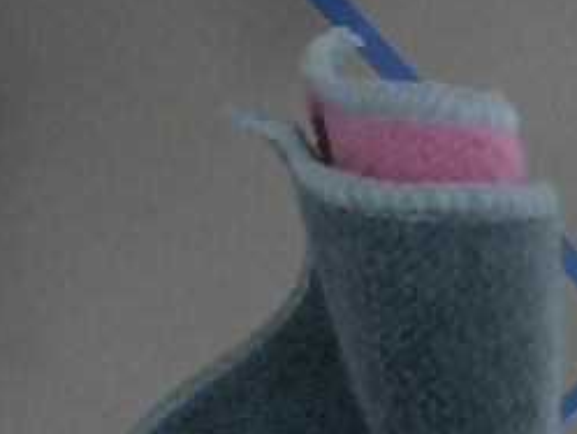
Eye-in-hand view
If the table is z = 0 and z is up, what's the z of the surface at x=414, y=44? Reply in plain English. It's 0 cm up.
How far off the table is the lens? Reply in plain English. It's 36 cm up.
